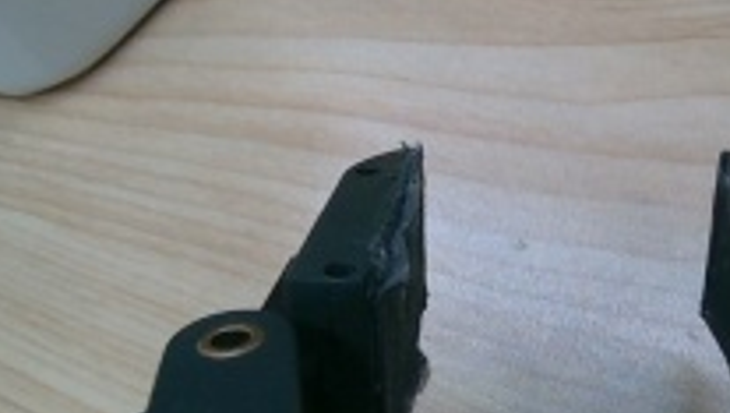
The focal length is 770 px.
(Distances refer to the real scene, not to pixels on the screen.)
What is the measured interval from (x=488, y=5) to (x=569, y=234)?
0.06 metres

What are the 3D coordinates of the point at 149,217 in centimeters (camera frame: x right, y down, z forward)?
(-4.1, 0.2, 16.3)

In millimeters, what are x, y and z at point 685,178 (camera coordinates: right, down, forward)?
(59, -5, 134)

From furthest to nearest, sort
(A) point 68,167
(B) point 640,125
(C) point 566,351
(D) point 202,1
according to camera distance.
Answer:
(D) point 202,1
(A) point 68,167
(B) point 640,125
(C) point 566,351

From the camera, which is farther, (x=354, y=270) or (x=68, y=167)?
(x=68, y=167)

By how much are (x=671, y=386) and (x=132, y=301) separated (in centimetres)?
9.8

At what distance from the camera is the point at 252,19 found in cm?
18.9

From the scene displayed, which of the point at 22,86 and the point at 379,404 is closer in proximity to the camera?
the point at 379,404

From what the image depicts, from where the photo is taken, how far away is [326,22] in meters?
0.18

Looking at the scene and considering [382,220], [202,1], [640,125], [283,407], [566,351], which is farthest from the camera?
[202,1]

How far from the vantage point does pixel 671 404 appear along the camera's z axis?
113 mm

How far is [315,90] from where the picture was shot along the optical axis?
0.559ft

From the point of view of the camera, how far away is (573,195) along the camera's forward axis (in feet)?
0.45

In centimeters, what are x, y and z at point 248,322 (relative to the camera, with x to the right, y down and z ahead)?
(-1.0, 1.1, 7.5)

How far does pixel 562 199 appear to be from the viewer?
138mm

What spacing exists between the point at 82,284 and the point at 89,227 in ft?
0.04

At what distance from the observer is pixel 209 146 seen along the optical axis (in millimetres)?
169

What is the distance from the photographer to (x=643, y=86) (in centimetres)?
14.8

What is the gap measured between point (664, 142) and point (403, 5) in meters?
0.07

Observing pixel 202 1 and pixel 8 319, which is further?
pixel 202 1

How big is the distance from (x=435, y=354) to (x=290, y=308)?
2.30 inches

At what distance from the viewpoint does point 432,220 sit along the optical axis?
14.4 centimetres
